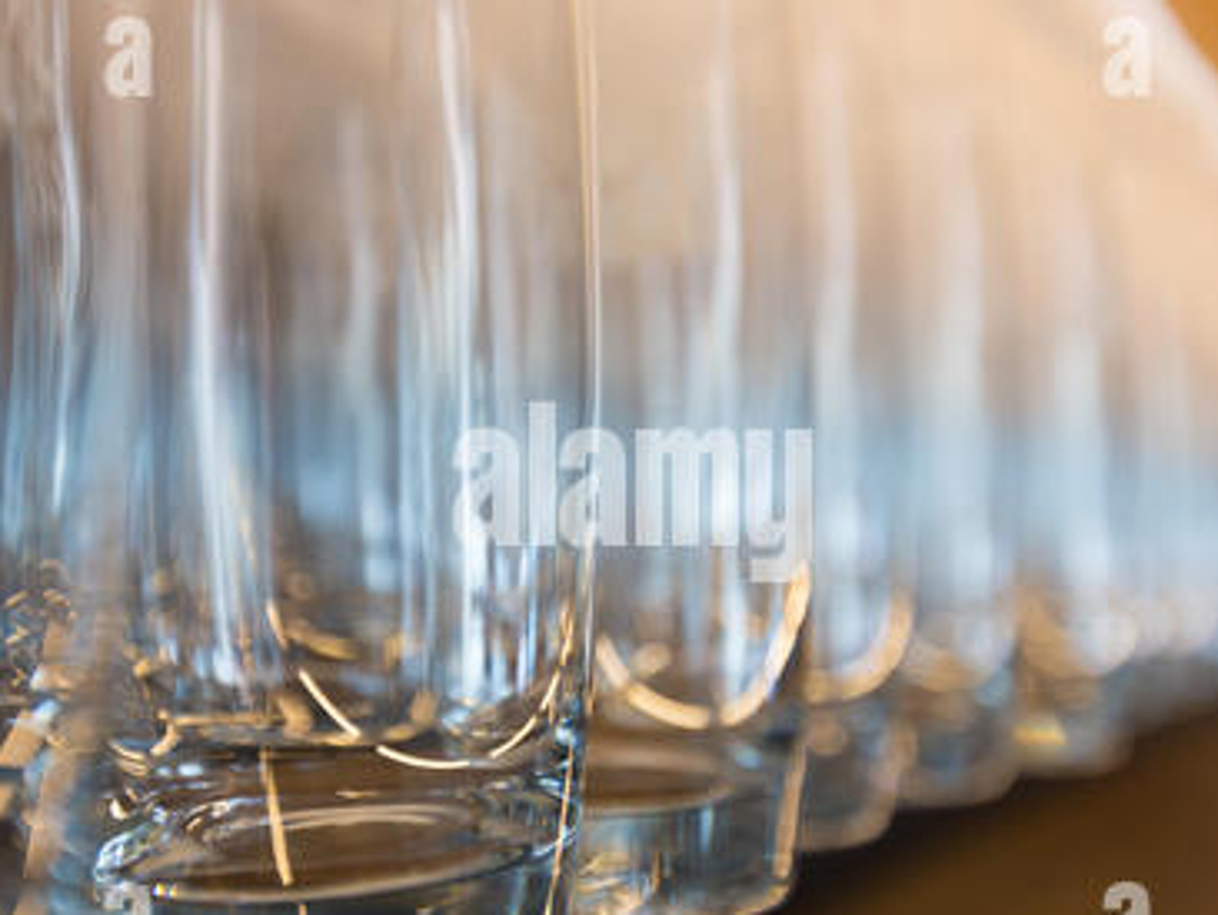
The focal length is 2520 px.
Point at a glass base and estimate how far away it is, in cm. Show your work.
Position in the image: (331, 890)
Edges: (71, 903), (564, 876)
Size in the image = √((564 - 71)² + (903 - 876)²) = 494 px
Actual size ≈ 5.2 cm
Depth = focal length · actual size / size in the image = 2520 · 5.2 / 494 = 26.5 cm
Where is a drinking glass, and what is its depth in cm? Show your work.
Position in the image: (953, 464)
Edges: (946, 98), (960, 803)
Size in the image = √((960 - 946)² + (803 - 98)²) = 705 px
Actual size ≈ 15.0 cm
Depth = focal length · actual size / size in the image = 2520 · 15.0 / 705 = 53.6 cm
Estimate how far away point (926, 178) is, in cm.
53.0
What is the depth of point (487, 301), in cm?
27.9
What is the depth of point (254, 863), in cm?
26.5
